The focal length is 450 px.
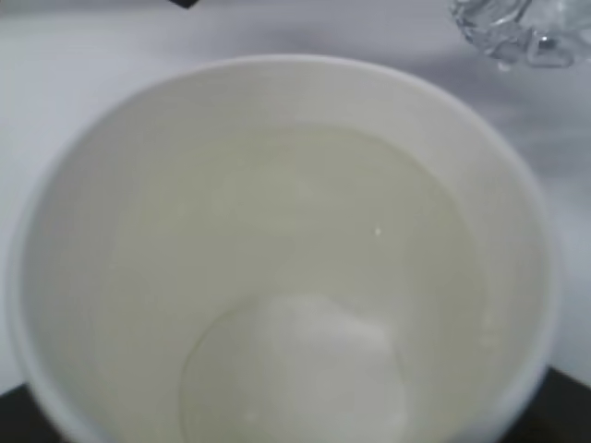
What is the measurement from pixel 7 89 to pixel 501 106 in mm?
286

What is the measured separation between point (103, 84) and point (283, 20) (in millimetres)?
129

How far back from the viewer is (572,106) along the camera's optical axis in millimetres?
233

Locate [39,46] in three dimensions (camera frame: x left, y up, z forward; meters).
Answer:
(0.177, 0.108, 0.313)

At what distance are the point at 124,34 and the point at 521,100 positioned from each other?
0.850ft

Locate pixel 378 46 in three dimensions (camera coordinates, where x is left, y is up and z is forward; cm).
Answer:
(-5.1, 10.0, 28.8)

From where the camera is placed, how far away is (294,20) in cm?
31.9

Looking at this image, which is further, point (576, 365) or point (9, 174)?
point (9, 174)

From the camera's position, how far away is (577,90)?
0.243m

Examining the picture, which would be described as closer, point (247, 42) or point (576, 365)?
point (576, 365)

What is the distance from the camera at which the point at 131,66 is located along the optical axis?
0.948ft

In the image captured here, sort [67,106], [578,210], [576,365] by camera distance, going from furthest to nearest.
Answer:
1. [67,106]
2. [578,210]
3. [576,365]

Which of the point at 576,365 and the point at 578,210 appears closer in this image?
the point at 576,365

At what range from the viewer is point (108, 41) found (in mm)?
312

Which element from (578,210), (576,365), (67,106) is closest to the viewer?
(576,365)

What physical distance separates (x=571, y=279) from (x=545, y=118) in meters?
0.098

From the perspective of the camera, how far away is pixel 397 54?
28.1 cm

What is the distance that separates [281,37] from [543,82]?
0.161 metres

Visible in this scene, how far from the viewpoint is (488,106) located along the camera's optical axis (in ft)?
0.781

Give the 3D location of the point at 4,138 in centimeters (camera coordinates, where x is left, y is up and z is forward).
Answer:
(15.7, 3.5, 24.4)

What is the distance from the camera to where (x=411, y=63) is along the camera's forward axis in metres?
0.273

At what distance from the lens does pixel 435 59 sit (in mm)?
274

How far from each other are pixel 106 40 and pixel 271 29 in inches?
4.46
